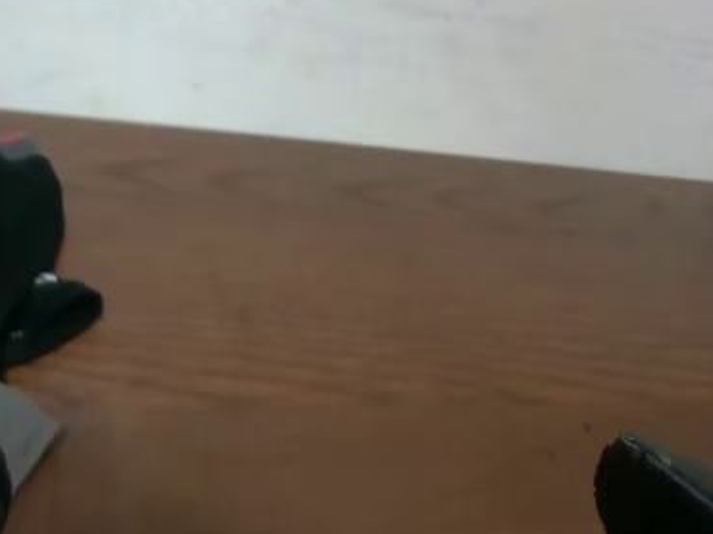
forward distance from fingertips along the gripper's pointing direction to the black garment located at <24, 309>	21 cm.
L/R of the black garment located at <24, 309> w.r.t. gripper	Left.
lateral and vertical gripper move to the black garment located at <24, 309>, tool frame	Left: 15 cm and down: 10 cm.
